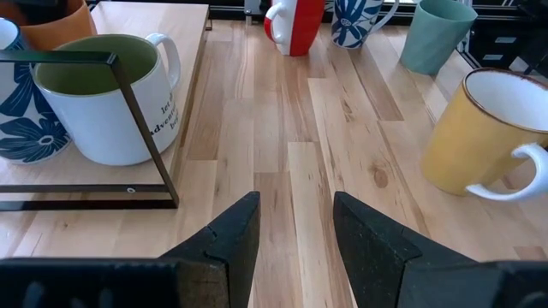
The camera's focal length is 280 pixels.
Measured against the claw, the blue-grey mug located at <35, 138> lies left.
